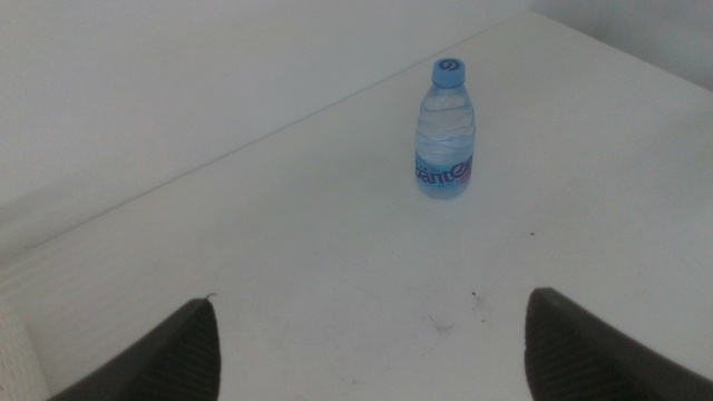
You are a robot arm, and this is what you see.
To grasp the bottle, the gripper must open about 2.3 inches.
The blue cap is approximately 1.2 inches in width.
